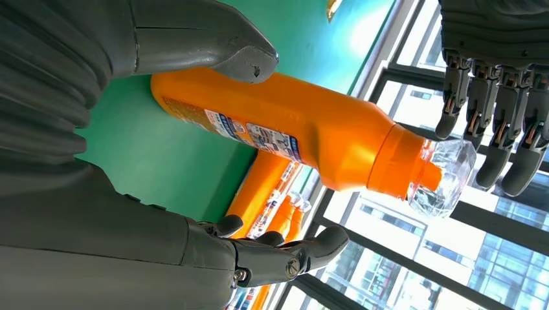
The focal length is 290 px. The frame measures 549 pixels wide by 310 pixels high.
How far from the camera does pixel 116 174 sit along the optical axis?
29.3 cm

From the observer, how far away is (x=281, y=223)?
545mm

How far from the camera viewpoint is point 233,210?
45.7 cm
